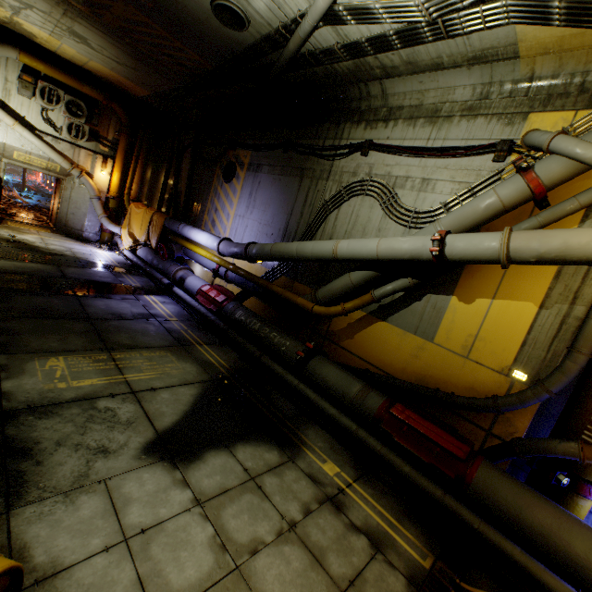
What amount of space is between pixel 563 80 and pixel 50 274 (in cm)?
1248

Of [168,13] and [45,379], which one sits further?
[168,13]

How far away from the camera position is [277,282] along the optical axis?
920 centimetres

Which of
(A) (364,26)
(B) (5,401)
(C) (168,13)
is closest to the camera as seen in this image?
(B) (5,401)

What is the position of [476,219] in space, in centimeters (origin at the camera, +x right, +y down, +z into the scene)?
(310, -131, 508)

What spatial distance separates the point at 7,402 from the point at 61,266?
7.25 meters

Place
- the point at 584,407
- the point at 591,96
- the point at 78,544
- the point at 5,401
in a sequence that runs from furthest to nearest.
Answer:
the point at 591,96, the point at 584,407, the point at 5,401, the point at 78,544

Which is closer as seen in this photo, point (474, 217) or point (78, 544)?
point (78, 544)

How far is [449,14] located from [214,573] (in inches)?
308

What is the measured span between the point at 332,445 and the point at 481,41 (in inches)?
286

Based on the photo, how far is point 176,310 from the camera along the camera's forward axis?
29.3 ft

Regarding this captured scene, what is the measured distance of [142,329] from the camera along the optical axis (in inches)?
275

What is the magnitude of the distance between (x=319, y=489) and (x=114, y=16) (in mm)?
11867

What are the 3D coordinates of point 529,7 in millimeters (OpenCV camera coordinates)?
(3236, -3993, 4102)

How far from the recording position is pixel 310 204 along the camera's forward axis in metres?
8.54

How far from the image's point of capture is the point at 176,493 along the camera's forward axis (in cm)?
331

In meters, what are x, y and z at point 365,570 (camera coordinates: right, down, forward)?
(0.74, 2.92, 3.15)

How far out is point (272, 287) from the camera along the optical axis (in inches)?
305

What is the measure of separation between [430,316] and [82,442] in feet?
19.9

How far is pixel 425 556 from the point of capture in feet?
11.6

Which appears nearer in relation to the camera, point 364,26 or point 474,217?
point 474,217

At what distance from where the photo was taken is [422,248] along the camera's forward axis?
5117mm

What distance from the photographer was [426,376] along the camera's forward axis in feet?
19.9
